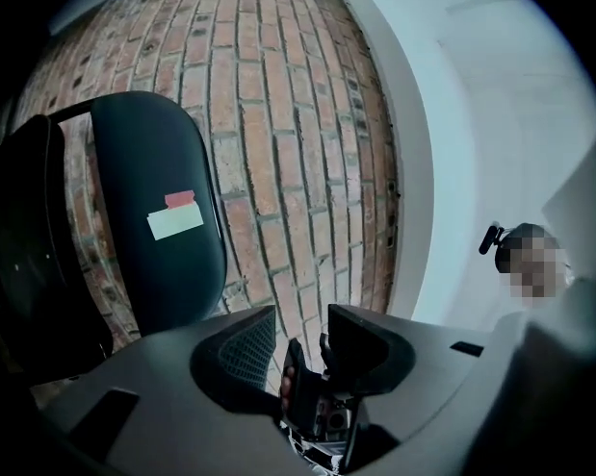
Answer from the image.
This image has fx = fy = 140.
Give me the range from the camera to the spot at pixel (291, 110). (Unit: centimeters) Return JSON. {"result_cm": 24.1}
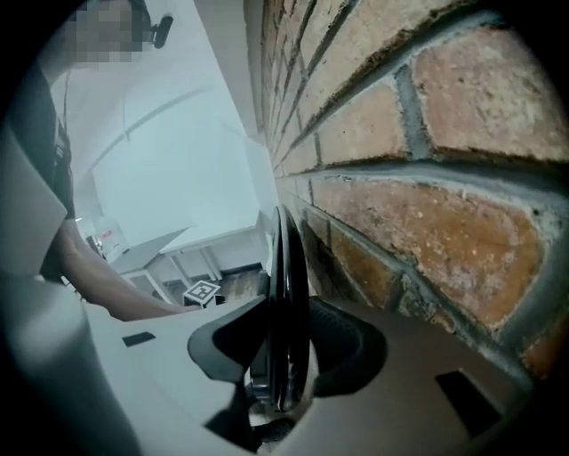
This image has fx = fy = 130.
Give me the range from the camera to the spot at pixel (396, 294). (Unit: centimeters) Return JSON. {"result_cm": 7.2}
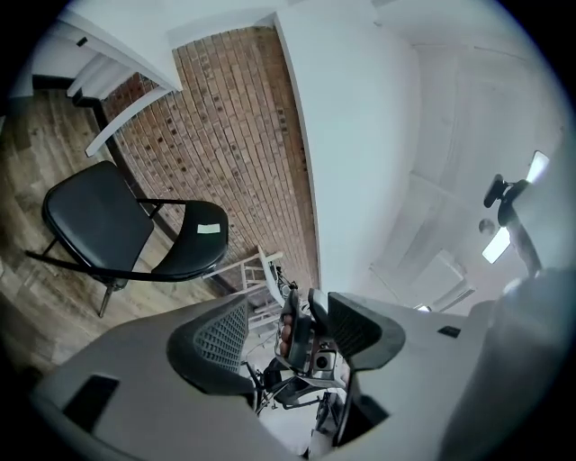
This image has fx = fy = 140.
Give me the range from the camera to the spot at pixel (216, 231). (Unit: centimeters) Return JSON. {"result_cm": 42.1}
